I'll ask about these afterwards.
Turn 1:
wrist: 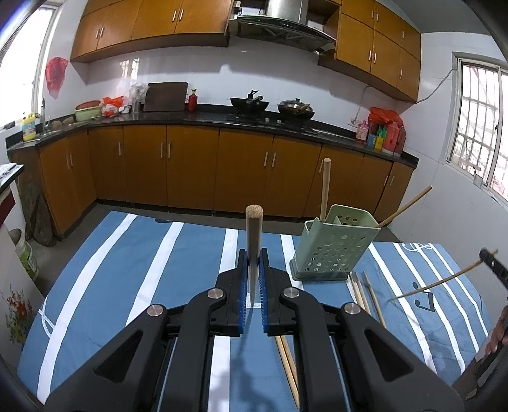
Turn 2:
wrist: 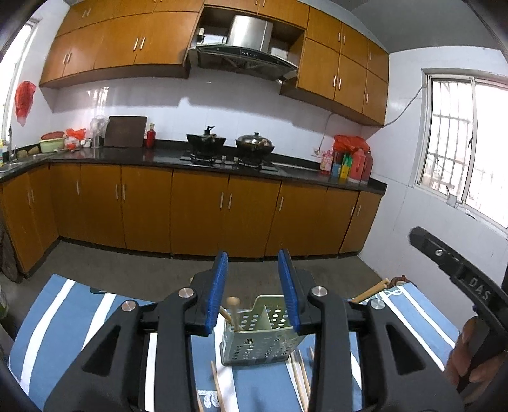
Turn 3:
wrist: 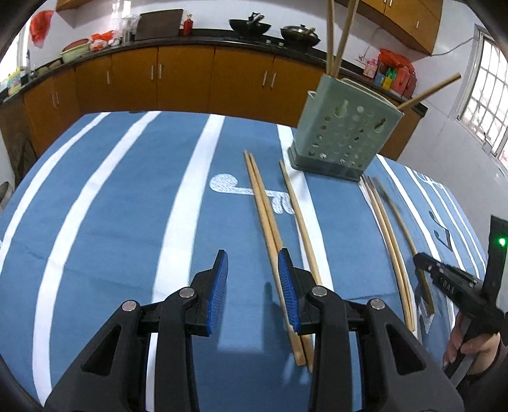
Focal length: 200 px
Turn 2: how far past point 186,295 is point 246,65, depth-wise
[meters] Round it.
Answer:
1.3 m behind.
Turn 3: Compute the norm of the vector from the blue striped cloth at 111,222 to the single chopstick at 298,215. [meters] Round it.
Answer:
Somewhere around 0.2 m.
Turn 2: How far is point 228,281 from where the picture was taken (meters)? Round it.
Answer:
1.4 m.
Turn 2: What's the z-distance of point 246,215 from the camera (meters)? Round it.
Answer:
1.5 m, roughly.
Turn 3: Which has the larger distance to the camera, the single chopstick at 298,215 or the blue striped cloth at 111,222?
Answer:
the single chopstick
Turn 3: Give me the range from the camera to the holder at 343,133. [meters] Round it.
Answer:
Close to 0.2 m.
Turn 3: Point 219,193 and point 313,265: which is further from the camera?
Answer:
It's point 219,193.
